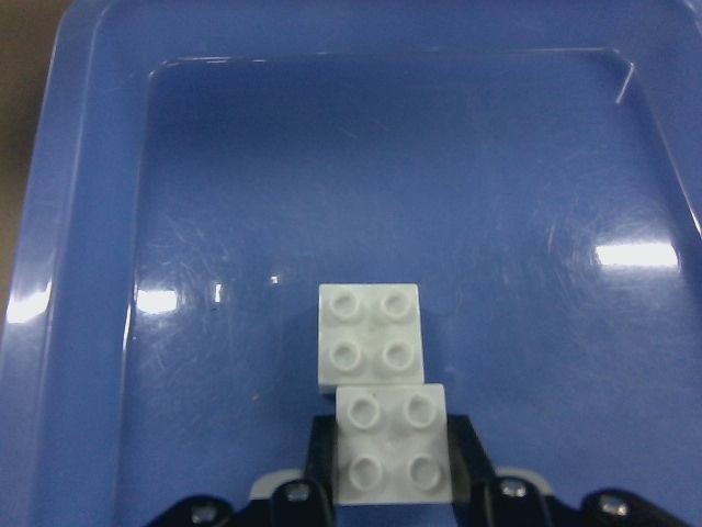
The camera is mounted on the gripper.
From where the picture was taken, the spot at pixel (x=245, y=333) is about 18 cm away.
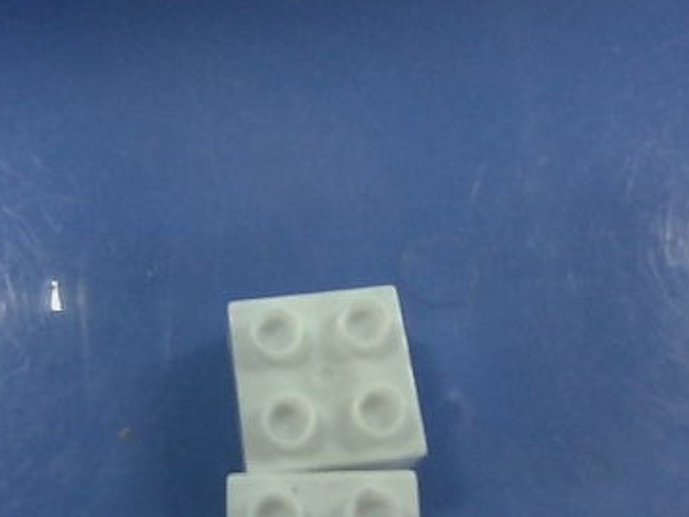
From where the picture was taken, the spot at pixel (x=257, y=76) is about 21 cm away.
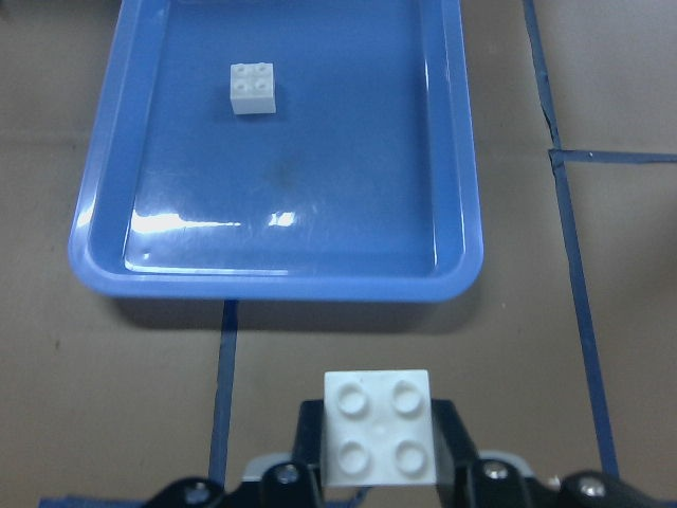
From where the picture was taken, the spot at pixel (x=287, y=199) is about 36 cm away.
